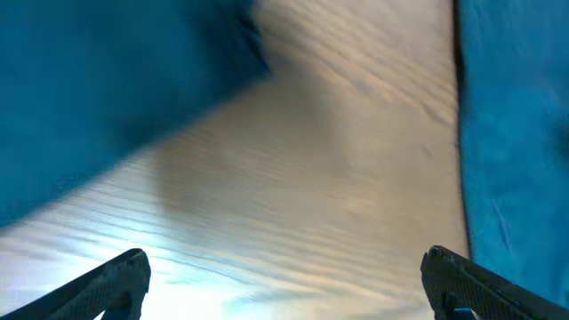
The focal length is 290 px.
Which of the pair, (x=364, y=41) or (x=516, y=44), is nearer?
(x=364, y=41)

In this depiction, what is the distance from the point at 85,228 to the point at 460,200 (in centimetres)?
33.6

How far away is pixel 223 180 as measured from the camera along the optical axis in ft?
0.730

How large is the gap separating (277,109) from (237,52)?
2.18 inches

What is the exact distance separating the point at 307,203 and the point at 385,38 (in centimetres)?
17.9

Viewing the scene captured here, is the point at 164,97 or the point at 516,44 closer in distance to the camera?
the point at 164,97

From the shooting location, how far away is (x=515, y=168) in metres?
0.335

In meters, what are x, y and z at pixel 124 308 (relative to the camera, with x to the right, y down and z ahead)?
(-0.047, 0.042, 0.082)

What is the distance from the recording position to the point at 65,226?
186mm

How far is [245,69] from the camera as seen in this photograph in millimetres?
232

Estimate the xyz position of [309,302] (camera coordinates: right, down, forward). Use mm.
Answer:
(19, 118, 239)

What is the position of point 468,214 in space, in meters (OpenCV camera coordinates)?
(0.195, 0.058, 0.306)

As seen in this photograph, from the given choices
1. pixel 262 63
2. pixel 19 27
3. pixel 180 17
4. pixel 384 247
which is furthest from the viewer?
pixel 384 247

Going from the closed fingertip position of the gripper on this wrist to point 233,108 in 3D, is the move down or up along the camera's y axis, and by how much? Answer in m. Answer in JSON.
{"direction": "up", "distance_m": 0.075}

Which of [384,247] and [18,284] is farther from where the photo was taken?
[384,247]

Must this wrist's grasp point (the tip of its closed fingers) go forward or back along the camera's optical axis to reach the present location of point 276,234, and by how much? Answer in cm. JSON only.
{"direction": "forward", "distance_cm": 13.8}

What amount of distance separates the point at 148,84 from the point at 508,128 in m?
0.381

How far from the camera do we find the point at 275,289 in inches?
9.07

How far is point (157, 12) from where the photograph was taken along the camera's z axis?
20.0 cm

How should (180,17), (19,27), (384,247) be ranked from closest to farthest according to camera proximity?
(19,27) → (180,17) → (384,247)

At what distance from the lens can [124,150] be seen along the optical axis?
0.650 ft

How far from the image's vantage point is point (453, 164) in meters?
0.303

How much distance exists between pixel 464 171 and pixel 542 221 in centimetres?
14.0

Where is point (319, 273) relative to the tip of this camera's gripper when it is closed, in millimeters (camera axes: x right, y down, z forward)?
(29, 62, 149)

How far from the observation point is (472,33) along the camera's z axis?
32.4 centimetres

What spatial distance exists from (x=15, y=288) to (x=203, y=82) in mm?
177

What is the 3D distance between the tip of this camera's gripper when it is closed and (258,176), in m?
0.140
